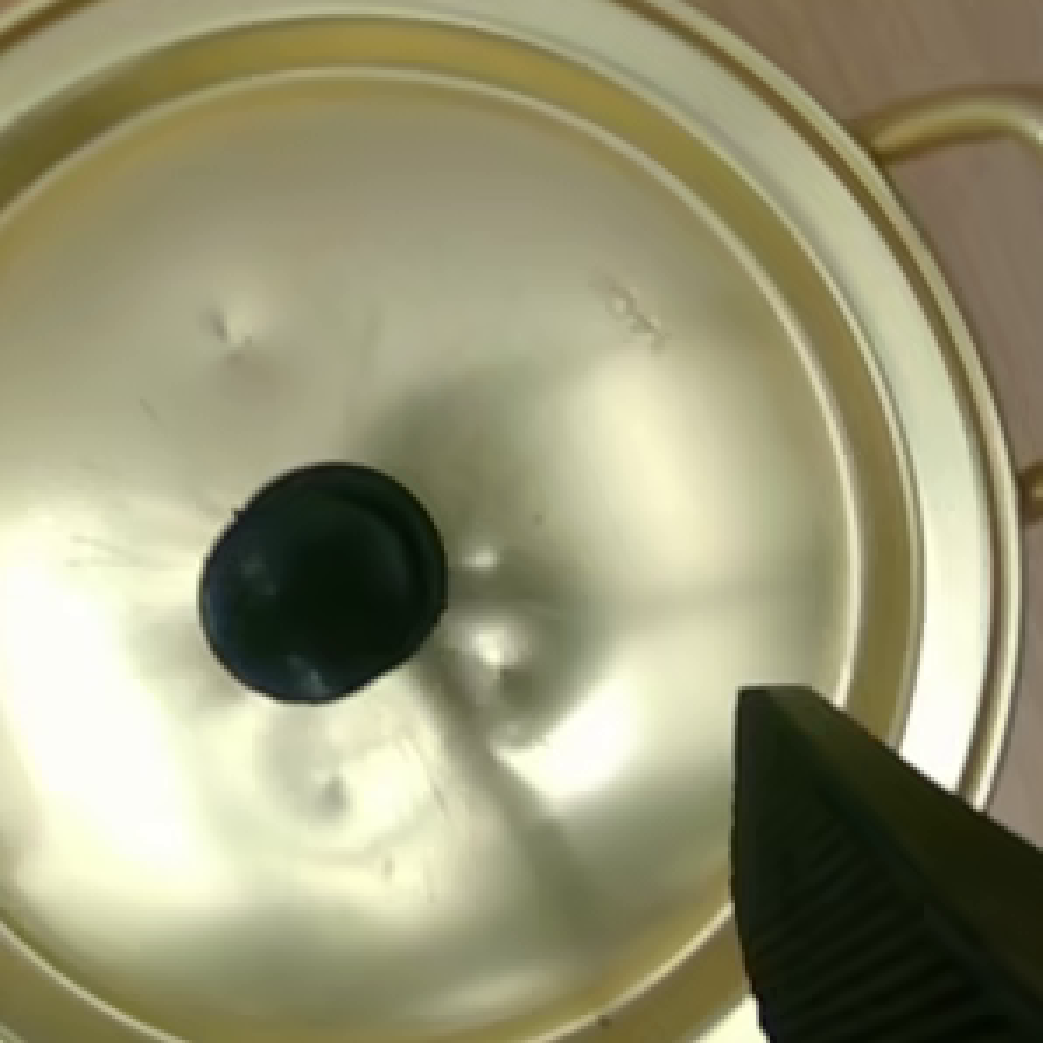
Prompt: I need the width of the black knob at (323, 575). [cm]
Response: Probably around 3 cm.

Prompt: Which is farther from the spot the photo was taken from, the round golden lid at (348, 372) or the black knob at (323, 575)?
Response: It's the round golden lid.

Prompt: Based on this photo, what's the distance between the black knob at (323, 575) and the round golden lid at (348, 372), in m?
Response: That's roughly 0.04 m.

